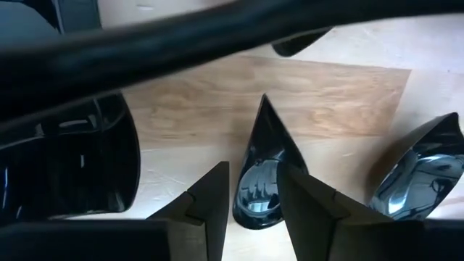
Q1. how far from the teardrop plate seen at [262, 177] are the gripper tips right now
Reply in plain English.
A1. The teardrop plate seen at [262, 177] lies roughly 2.0 cm from the fingertips.

